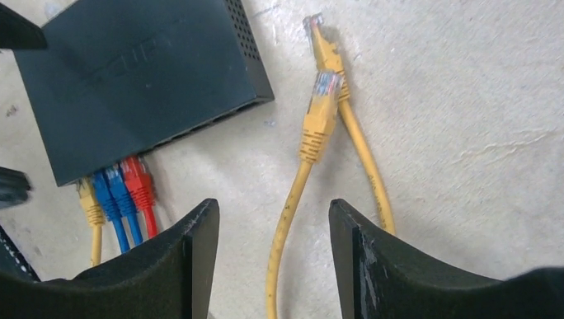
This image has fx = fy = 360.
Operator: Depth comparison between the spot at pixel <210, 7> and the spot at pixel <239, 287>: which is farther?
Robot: The spot at pixel <239, 287>
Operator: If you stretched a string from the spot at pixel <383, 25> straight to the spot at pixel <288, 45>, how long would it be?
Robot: 50 millimeters
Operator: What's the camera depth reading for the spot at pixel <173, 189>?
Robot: 233 millimeters
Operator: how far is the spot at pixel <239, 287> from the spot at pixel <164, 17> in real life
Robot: 163 millimeters
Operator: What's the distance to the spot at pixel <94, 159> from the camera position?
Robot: 222 millimeters
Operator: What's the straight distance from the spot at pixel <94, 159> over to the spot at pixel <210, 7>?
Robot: 119 millimeters
